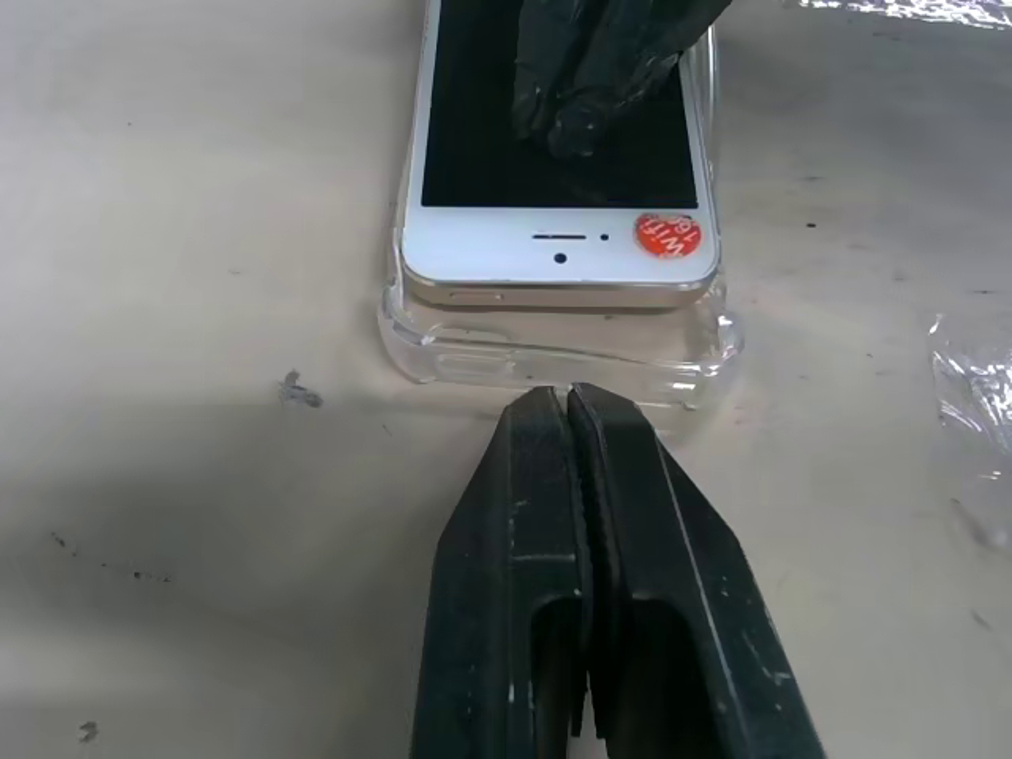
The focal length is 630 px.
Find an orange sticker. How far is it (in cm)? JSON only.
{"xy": [668, 233], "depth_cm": 11.0}
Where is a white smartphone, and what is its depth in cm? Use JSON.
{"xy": [555, 253], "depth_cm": 10.9}
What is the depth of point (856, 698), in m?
0.084
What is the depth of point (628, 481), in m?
0.069
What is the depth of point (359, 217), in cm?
12.4
